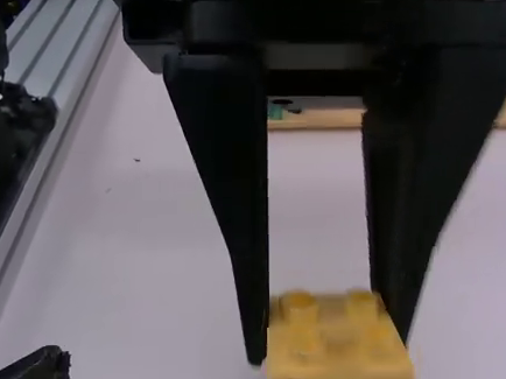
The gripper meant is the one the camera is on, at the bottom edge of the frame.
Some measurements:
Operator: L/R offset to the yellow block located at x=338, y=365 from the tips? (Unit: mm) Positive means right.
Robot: +10
